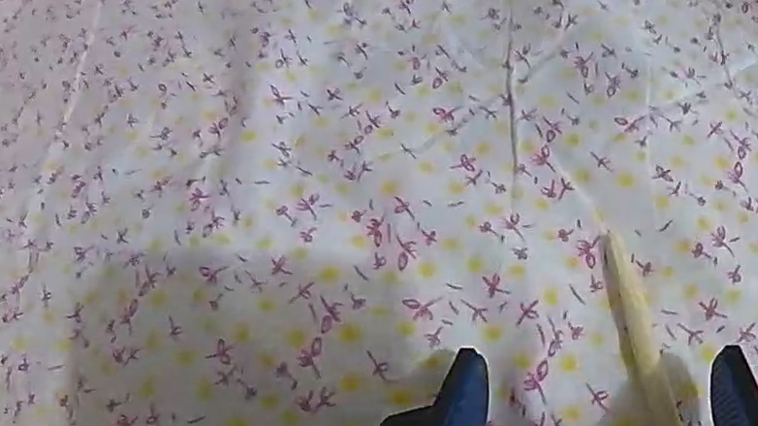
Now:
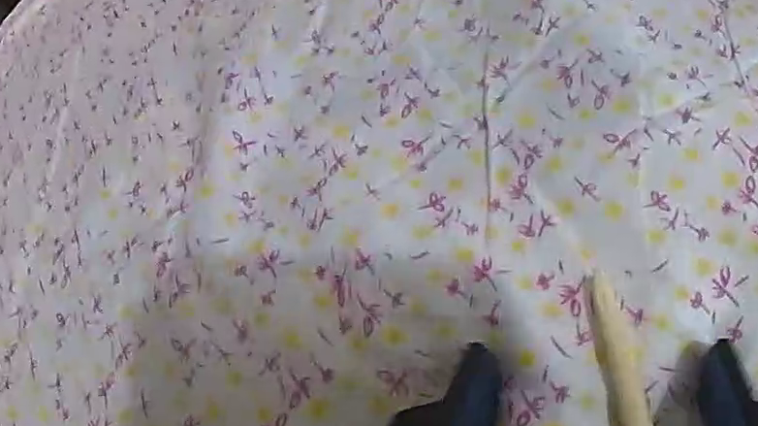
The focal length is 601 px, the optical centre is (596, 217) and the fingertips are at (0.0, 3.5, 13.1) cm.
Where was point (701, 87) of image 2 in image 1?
[697, 86]
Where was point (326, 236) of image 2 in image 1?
[364, 185]
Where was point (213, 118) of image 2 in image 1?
[251, 72]
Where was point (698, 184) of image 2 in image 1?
[695, 165]
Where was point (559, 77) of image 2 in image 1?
[576, 66]
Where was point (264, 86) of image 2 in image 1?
[298, 49]
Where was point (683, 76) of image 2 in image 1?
[683, 75]
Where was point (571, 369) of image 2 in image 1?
[585, 312]
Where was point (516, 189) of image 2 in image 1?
[539, 158]
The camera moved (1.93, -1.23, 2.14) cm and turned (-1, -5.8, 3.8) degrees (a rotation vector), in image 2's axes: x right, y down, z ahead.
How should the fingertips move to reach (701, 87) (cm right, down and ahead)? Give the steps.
Match in image 1: (697, 86)
Lens distortion: small
With the camera's turn undone = (697, 86) rotated by (1, 5.8, -3.8) degrees = (752, 63)
Shift in x = 752 - 701 = 51 px
Pixels from centre = 752 - 596 = 156 px
Depth = (focal length * move right - pixels from centre * move ahead) / shift = (601 * 1.93 - 156 * 2.14) / 51 = (1159.93 - 333.84) / 51 = 826.09 / 51 = 16.2 cm
Right of the camera = (x - centre x) * depth / focal length = (701 - 596) * 16.2 / 601 = 2.8 cm
Down from the camera = (y - centre y) * depth / focal length = (87 - 217) * 16.2 / 601 = -3.5 cm
Offset = (right, down, depth) - fingertips = (2.8, -3.5, 16.2) - (0.0, 3.5, 13.1) = (2.8, -7.0, 3.1) cm
Would the fingertips close on that exact spot? no
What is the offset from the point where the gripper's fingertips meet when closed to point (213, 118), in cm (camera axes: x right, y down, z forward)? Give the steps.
Match in image 1: (251, 72)
Lens distortion: too large to triangulate
Estimated depth ~ 15.9 cm
Right of the camera ~ -12.0 cm
Down from the camera ~ -3.1 cm
Offset = (right, down, depth) - fingertips = (-12.0, -3.1, 15.9) - (0.0, 3.5, 13.1) = (-12.0, -6.6, 2.8) cm
Would the fingertips close on that exact spot? no
